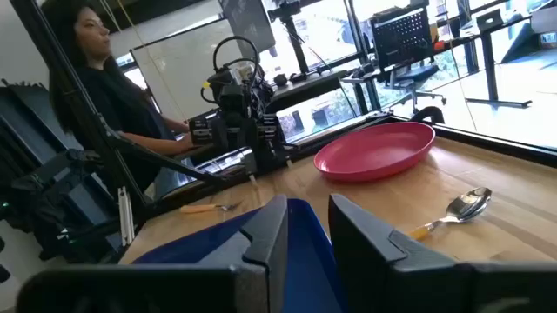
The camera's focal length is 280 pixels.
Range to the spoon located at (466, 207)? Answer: 35.0 cm
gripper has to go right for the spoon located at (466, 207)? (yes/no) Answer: Yes
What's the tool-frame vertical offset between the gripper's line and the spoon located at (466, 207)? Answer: Down 12.6 cm
